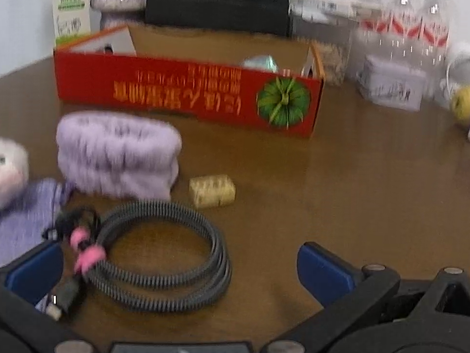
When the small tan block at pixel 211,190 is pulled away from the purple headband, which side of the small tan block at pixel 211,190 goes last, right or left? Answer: left
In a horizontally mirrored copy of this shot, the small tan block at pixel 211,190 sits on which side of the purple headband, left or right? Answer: left
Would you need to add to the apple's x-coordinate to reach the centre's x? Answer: no
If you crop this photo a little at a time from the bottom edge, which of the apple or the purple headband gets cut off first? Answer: the purple headband
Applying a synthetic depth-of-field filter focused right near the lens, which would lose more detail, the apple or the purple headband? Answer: the apple
